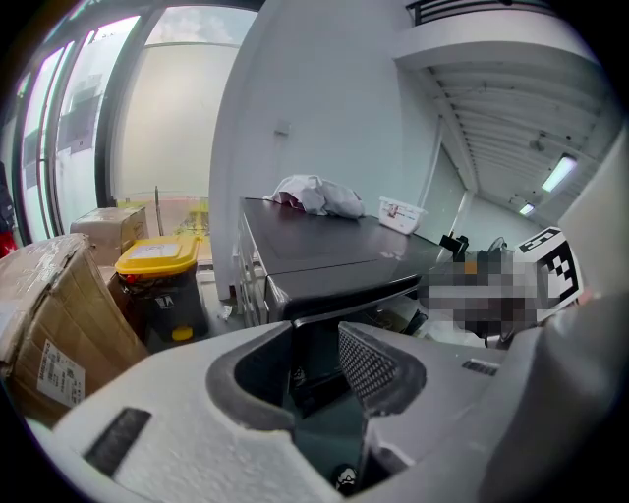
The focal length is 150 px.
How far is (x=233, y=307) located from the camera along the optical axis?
3.177 ft

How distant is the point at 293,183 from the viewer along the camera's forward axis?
0.378 m

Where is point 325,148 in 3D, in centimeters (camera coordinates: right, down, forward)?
(8.5, -70.1, 91.0)

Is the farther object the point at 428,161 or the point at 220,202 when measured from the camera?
the point at 428,161

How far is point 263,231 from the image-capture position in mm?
196

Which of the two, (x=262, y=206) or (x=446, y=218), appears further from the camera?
(x=446, y=218)

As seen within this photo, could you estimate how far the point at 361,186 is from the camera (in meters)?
1.188

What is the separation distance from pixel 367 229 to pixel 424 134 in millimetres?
2028

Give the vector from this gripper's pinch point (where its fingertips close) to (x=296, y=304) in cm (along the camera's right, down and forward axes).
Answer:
(-2.2, -0.9, 0.4)

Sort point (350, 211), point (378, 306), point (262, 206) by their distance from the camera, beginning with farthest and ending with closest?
1. point (350, 211)
2. point (262, 206)
3. point (378, 306)

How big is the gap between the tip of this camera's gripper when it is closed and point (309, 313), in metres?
0.014

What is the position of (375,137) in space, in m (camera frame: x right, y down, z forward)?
(0.533, -0.962, 1.027)

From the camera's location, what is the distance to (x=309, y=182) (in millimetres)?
377

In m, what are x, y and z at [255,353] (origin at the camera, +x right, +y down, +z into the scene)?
(-0.031, 0.056, 0.067)

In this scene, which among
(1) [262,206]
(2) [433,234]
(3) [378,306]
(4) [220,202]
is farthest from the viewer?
(2) [433,234]

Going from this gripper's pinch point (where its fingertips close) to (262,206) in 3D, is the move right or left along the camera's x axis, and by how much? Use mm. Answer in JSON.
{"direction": "left", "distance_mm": 136}

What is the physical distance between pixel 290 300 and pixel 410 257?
0.708ft

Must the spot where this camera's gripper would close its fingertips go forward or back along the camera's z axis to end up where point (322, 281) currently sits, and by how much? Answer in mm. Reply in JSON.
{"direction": "forward", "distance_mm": 20}

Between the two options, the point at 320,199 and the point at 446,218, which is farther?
the point at 446,218

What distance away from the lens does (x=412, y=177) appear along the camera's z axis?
4.866 ft

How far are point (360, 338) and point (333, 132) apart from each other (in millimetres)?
1190

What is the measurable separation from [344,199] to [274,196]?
0.212 m

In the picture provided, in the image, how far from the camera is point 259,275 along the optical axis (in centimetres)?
14.1

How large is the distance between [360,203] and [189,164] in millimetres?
1158

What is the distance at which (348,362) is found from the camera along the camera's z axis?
3.51 inches

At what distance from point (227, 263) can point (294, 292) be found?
39.35 inches

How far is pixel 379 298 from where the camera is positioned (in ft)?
0.471
